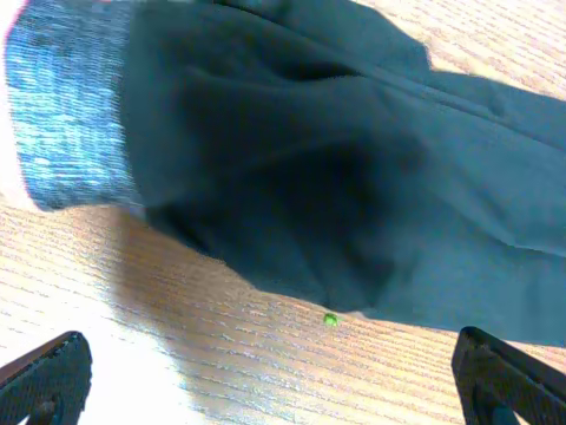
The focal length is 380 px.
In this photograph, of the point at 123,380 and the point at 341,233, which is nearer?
the point at 123,380

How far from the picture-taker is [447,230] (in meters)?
0.219

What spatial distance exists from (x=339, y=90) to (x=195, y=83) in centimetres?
7.8

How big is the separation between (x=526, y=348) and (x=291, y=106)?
0.644 feet

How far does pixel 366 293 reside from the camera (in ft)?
0.680

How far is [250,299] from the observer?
19.5cm

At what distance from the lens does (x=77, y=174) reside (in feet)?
0.572

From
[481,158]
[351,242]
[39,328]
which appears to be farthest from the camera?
[481,158]

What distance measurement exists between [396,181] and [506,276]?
0.085 m

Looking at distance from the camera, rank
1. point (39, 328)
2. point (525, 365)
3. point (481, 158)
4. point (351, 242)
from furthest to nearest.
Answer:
point (481, 158)
point (351, 242)
point (39, 328)
point (525, 365)

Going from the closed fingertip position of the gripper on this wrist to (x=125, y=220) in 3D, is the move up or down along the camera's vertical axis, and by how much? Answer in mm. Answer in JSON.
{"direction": "up", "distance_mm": 30}

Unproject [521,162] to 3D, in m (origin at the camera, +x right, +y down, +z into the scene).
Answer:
(0.142, -0.030, 0.233)

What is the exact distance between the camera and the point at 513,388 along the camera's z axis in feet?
0.248

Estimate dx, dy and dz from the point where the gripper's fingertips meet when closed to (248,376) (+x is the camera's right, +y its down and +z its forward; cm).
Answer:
(-1.2, 4.7, 9.4)

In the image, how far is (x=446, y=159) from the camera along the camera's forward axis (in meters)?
0.223

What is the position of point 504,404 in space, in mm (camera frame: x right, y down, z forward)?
(45, 39, 80)

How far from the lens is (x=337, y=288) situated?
0.669 ft

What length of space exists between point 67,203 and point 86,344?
10.9cm

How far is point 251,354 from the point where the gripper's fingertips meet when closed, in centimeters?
10.4

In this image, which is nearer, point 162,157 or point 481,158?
point 162,157

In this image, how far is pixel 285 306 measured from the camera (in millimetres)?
199

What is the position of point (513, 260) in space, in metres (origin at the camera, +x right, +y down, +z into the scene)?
(0.133, 0.028, 0.227)

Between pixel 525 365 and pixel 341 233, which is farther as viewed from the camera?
pixel 341 233

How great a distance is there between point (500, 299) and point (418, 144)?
9.9 cm

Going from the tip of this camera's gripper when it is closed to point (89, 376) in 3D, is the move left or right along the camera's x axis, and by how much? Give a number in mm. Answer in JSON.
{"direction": "left", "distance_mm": 43}

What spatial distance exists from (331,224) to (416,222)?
1.94 inches

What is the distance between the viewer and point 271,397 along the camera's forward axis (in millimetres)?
191
